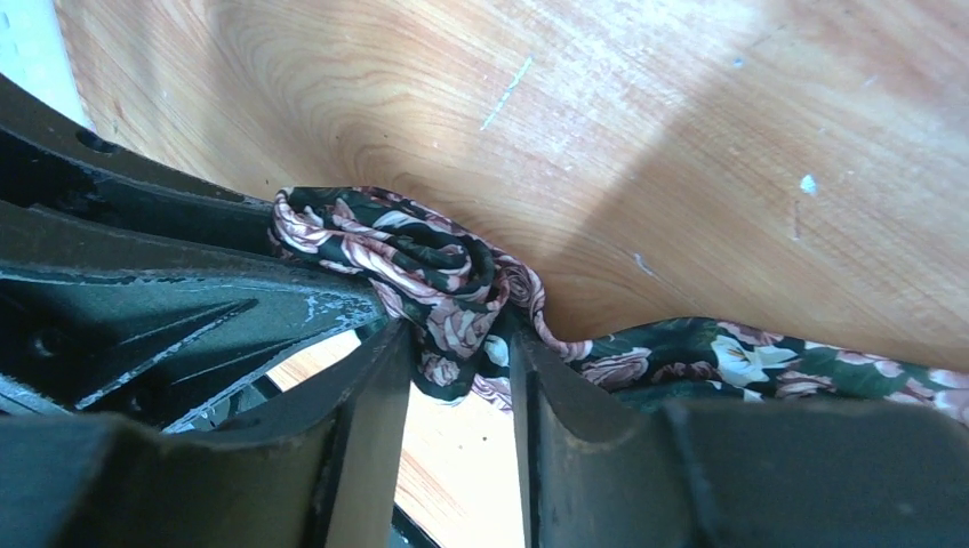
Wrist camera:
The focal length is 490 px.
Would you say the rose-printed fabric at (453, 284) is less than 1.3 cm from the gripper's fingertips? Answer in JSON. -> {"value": false}
